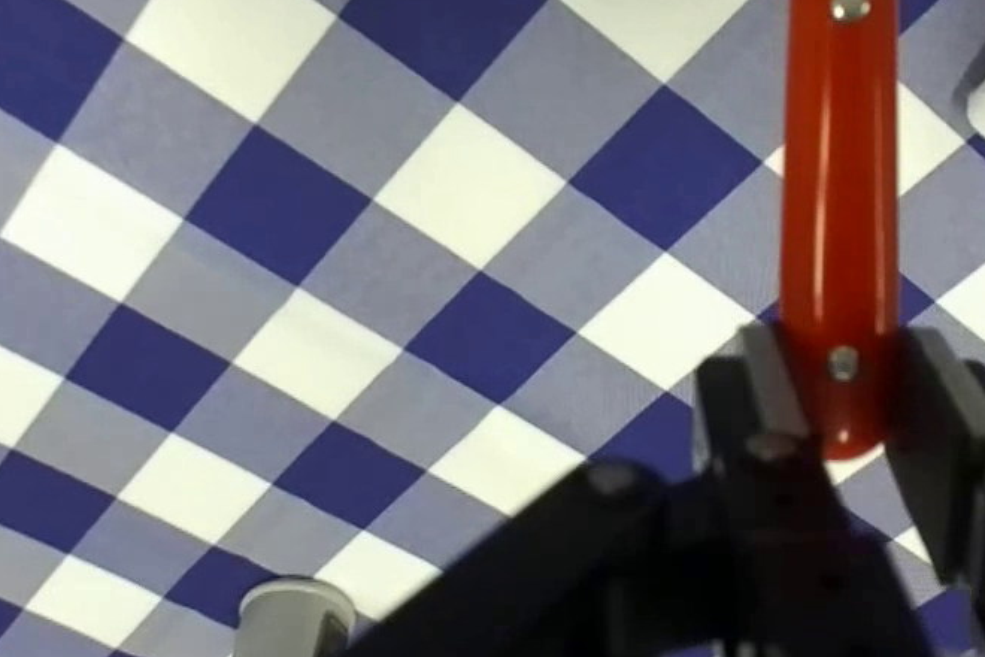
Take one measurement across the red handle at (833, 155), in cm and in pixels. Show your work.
Physical span ≈ 1.6 cm
Opposite edges: (785, 155), (894, 155)
Span in pixels = 894 − 785 = 109 px
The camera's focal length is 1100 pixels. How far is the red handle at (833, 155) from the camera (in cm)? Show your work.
Depth = focal length × physical span / span in pixels = 1100 × 1.6 / 109 = 16.1 cm
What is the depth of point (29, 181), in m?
0.330
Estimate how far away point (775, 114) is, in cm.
31.7
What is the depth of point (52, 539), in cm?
42.9
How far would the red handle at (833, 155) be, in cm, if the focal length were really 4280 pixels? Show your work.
Depth = focal length × physical span / span in pixels = 4280 × 1.6 / 109 = 62.8 cm
